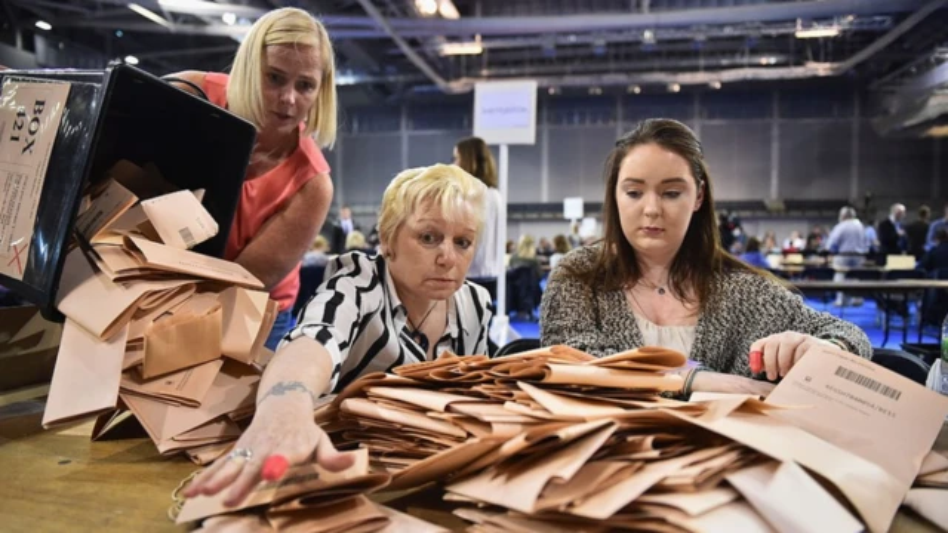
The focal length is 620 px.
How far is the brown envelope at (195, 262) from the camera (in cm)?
97.2
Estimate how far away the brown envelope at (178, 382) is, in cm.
90.8
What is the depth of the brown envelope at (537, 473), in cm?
62.4
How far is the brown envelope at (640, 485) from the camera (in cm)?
59.6
